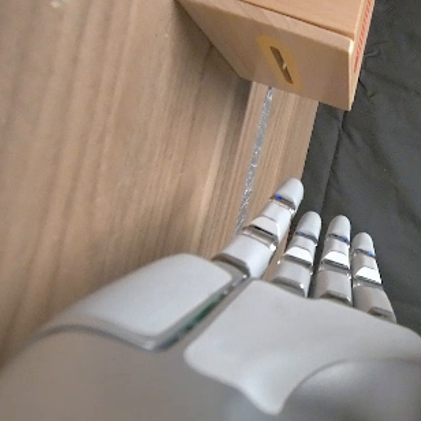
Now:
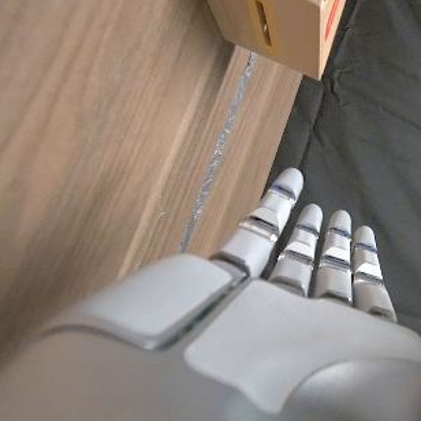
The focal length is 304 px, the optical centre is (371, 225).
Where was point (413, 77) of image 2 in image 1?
out of view
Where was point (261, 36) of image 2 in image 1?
[280, 74]
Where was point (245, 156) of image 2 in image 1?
[275, 177]
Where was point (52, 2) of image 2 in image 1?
[31, 148]
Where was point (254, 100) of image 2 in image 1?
[279, 119]
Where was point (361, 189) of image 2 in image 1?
[396, 185]
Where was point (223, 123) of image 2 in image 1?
[249, 160]
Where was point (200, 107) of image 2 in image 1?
[222, 159]
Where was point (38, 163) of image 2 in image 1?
[55, 315]
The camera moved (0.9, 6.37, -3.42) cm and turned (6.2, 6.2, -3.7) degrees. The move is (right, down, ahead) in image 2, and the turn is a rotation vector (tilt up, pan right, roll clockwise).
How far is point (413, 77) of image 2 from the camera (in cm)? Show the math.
In image 1: out of view, so can't triangulate
Estimated depth ≈ 71.9 cm
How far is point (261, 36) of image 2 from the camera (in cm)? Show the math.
In image 1: (280, 74)
Lens distortion: small, but non-square pixels can throw off triangulation
Estimated depth ≈ 24.4 cm
